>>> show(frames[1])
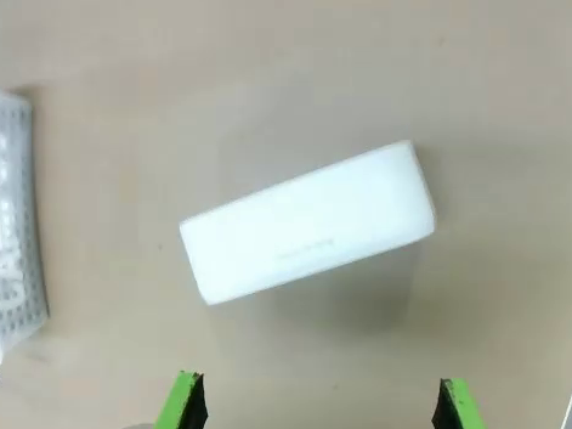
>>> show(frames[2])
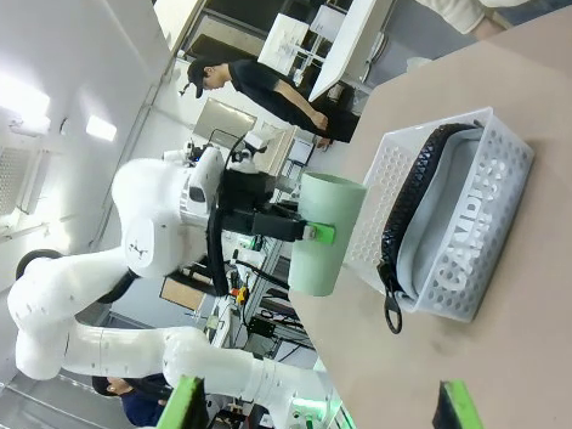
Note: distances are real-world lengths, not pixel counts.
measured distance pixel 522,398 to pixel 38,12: 315.8 cm
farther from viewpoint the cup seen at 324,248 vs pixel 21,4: Pixel 21,4
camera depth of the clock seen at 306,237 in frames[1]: 22.3 cm
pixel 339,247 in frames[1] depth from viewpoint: 22.0 cm
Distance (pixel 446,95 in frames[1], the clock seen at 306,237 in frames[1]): 13.0 cm
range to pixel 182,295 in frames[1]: 31.3 cm
